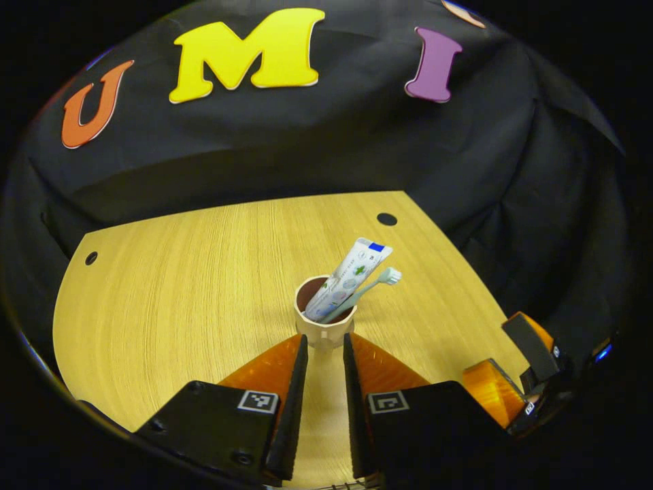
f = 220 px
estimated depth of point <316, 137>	37 centimetres.
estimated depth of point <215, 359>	22 centimetres.
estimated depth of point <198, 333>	25 centimetres.
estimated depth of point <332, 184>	46 centimetres.
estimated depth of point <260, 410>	6 centimetres.
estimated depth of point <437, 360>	24 centimetres.
